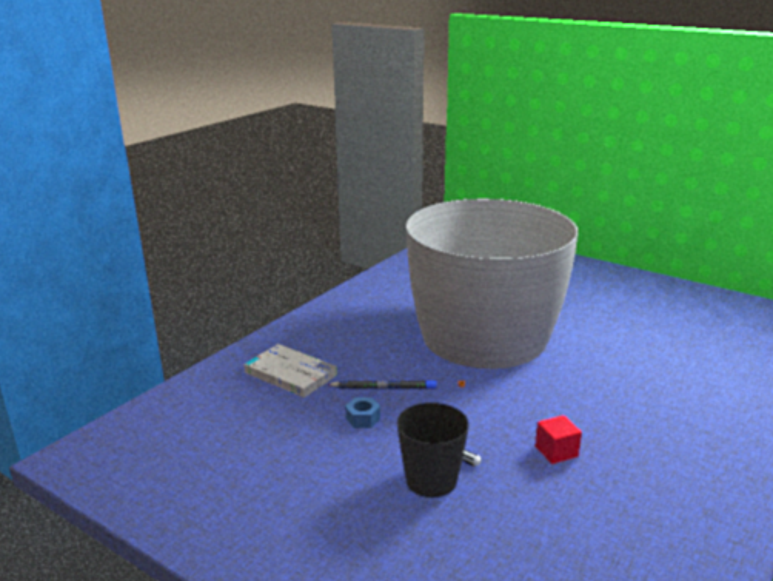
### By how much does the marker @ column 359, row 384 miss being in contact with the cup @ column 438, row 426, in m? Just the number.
0.16

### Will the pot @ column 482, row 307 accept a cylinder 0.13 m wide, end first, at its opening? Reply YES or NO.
YES

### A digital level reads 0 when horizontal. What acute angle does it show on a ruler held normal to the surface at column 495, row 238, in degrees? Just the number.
5

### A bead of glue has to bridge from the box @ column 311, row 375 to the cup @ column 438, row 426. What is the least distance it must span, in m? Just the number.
0.20

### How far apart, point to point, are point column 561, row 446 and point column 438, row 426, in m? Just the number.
0.14

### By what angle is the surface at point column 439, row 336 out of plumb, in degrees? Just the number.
14

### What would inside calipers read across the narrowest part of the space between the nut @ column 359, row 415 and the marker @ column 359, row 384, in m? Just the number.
0.05

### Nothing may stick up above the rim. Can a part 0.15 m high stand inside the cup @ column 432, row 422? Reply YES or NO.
NO

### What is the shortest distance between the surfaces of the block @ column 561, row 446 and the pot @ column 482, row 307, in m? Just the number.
0.16

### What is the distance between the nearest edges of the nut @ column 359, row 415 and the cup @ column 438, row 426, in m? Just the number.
0.09

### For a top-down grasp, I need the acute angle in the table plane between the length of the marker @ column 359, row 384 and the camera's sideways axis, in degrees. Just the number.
1

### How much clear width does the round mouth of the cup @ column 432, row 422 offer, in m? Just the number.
0.08

